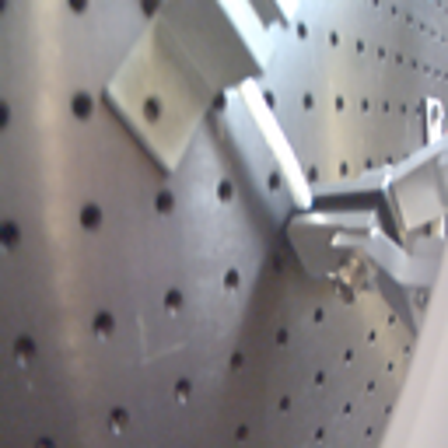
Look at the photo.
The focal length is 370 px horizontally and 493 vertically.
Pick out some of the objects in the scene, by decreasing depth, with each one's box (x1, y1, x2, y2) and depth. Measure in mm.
1. white rod: [238, 77, 312, 210], 128 mm
2. metal bracket: [105, 0, 298, 172], 114 mm

